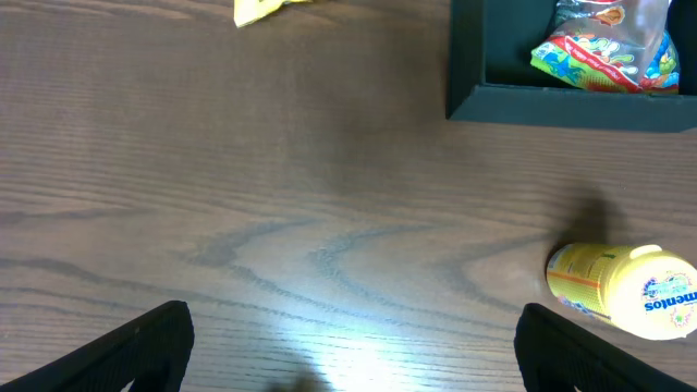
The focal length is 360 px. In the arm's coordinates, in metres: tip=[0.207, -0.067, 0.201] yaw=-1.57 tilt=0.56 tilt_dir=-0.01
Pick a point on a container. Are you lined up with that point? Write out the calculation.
Container: pixel (627, 284)
Where the gripper would land: (348, 260)
Error right in the image ≈ 0.171 m
Error up in the image ≈ -0.006 m
Image right, in the arm's axes = (cos(yaw), sin(yaw)) = (cos(-1.57), sin(-1.57)) = (0.001, -1.000)
Image up, in the arm's axes = (-sin(yaw), cos(yaw)) = (1.000, 0.001)
Move = error right × image right + error up × image up = 0.171 × (0.001, -1.000) + (-0.006) × (1.000, 0.001) = (-0.006, -0.171) m
Goal = tip + move = (0.207, -0.067) + (-0.006, -0.171) = (0.201, -0.238) m
Length of the move = √((-0.006)² + (-0.171)²) = 0.171 m
Lined up (within 0.02 m)? 0.171 ≥ 0.02, so no
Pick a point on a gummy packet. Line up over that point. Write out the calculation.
Gummy packet: pixel (608, 52)
Where the gripper would land: (348, 260)
Error right in the image ≈ 0.198 m
Error up in the image ≈ 0.163 m
Image right, in the arm's axes = (cos(yaw), sin(yaw)) = (cos(-1.57), sin(-1.57)) = (0.001, -1.000)
Image up, in the arm's axes = (-sin(yaw), cos(yaw)) = (1.000, 0.001)
Move = error right × image right + error up × image up = 0.198 × (0.001, -1.000) + 0.163 × (1.000, 0.001) = (0.163, -0.198) m
Goal = tip + move = (0.207, -0.067) + (0.163, -0.198) = (0.370, -0.265) m
Length of the move = √(0.163² + (-0.198)²) = 0.256 m
Lined up before moving (within 0.02 m)? 0.256 ≥ 0.02, so no
